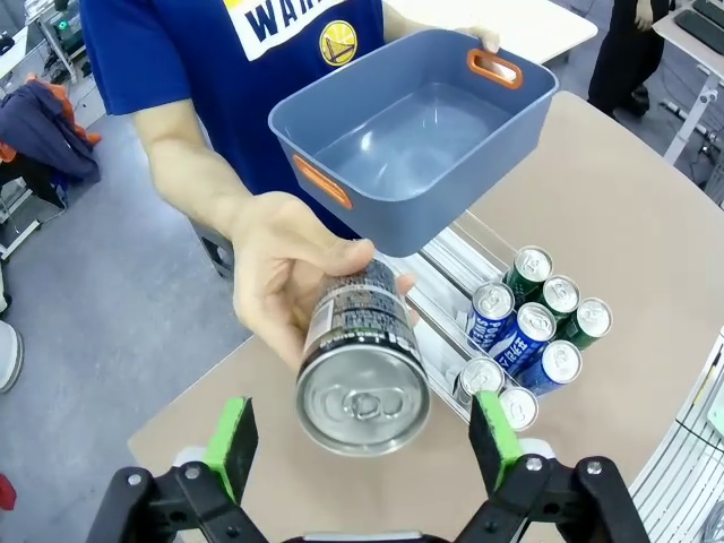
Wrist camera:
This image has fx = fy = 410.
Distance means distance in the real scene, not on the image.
The distance from point (79,137) to point (561,494) is 283 centimeters.
Depth-wise, of point (565,162) and point (71,74), the nearer is point (565,162).
The distance between the lens and point (561,494) is 9 centimeters.
The distance between the lens and point (85,82) is 265 centimeters.
Point (128,155) lies at roughly 215 centimeters from the camera.
The estimated distance from point (85,82) to point (565,162) is 371 centimeters.
By my estimate, point (79,137) is 202 centimeters from the camera.
